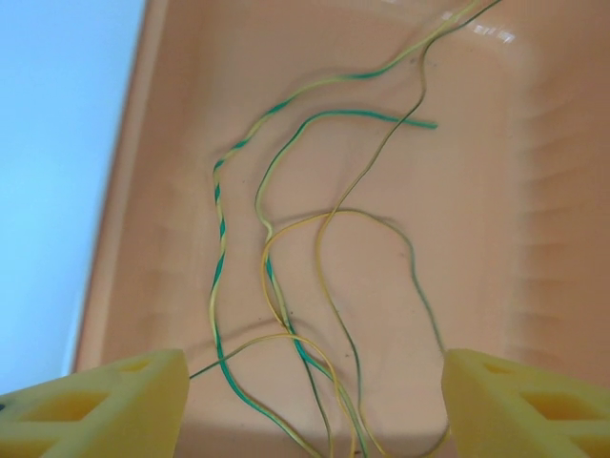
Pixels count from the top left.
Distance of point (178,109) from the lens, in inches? around 7.2 in
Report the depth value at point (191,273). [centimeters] around 20.1 cm
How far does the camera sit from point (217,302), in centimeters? around 20.7 cm
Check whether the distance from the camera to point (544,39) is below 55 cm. yes
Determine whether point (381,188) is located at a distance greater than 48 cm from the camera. no
